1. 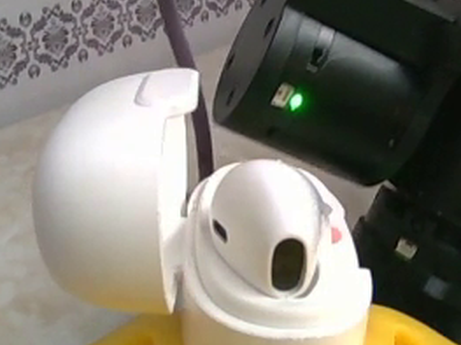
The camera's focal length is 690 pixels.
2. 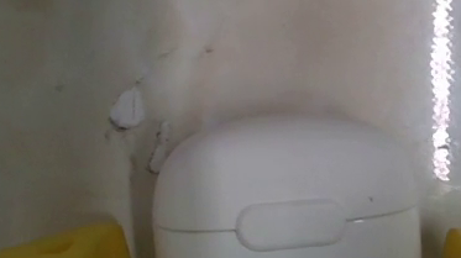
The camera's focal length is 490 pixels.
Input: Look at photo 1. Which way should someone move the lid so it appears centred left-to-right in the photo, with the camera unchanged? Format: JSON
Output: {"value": "right"}
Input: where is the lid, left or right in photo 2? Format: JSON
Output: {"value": "right"}
